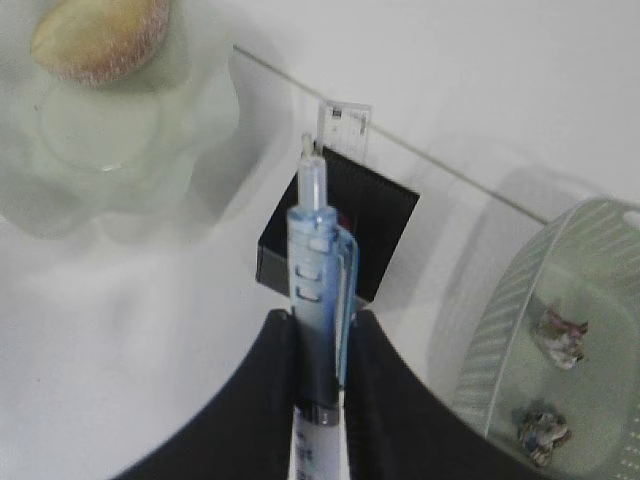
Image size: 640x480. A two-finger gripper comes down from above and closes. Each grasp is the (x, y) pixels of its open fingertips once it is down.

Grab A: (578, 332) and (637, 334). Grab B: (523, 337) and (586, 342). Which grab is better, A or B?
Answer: B

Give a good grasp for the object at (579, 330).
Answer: [[524, 340], [585, 339]]

